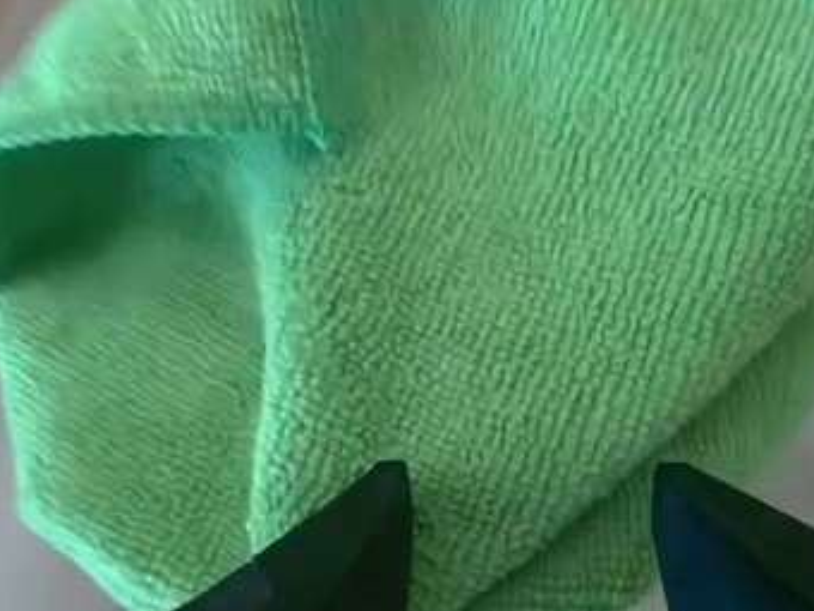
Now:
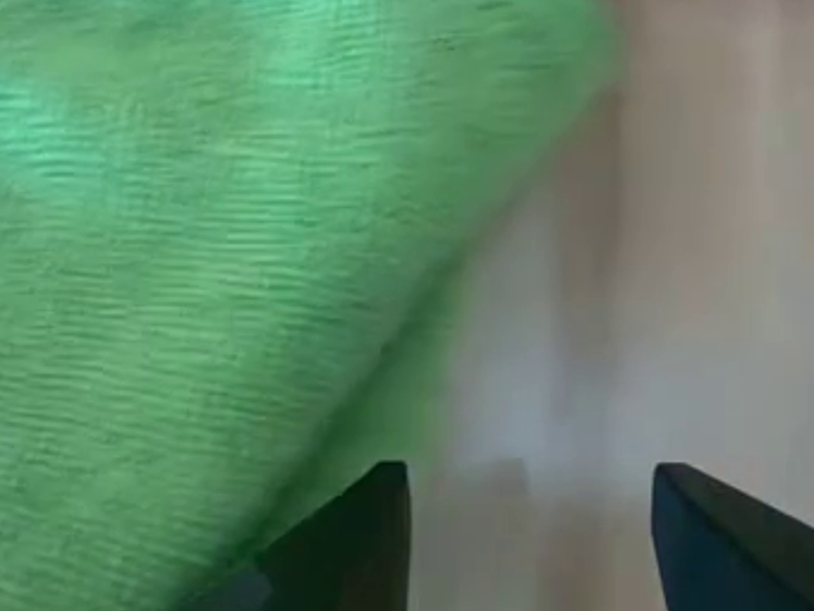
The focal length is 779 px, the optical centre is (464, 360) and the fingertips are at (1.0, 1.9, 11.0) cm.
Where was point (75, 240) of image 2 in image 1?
[587, 116]
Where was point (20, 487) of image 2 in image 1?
[518, 341]
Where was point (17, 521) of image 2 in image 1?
[515, 371]
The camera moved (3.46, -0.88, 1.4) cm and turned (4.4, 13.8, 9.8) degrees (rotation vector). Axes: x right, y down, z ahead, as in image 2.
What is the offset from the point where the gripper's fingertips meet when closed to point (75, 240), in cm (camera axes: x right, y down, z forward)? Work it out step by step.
Match in image 1: (587, 116)
Lens distortion: small
Corrected for the turn = (587, 116) rotated by (-4.4, -13.8, -9.8) degrees = (361, 180)
Shift in x = 361 - 75 = 286 px
Pixels from centre = 361 - 464 = -103 px
Depth = (focal length · move right - pixels from centre · move ahead) / shift = (779 · 3.46 - (-103) · 1.4) / 286 = (2695.34 - (-144.2)) / 286 = 2839.54 / 286 = 9.9 cm
Right of the camera = (x - centre x) · depth / focal length = (75 - 464) · 9.9 / 779 = -4.9 cm
Down from the camera = (y - centre y) · depth / focal length = (240 - 360) · 9.9 / 779 = -1.5 cm
Offset = (right, down, depth) - fingertips = (-4.9, -1.5, 9.9) - (1.0, 1.9, 11.0) = (-5.9, -3.4, -1.1) cm
Is that point where the fingertips would close? no
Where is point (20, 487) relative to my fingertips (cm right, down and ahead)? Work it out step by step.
Match in image 1: (518, 341)
Lens distortion: small
Corrected for the turn = (518, 341) rotated by (-4.4, -13.8, -9.8) degrees = (331, 408)
Shift in x = 331 - 20 = 311 px
Pixels from centre = 331 - 464 = -133 px
Depth = (focal length · move right - pixels from centre · move ahead) / shift = (779 · 3.46 - (-133) · 1.4) / 311 = (2695.34 - (-186.2)) / 311 = 2881.54 / 311 = 9.3 cm
Right of the camera = (x - centre x) · depth / focal length = (20 - 464) · 9.3 / 779 = -5.3 cm
Down from the camera = (y - centre y) · depth / focal length = (487 - 360) · 9.3 / 779 = 1.5 cm
Offset = (right, down, depth) - fingertips = (-5.3, 1.5, 9.3) - (1.0, 1.9, 11.0) = (-6.3, -0.4, -1.7) cm
Is that point where the fingertips would close? no
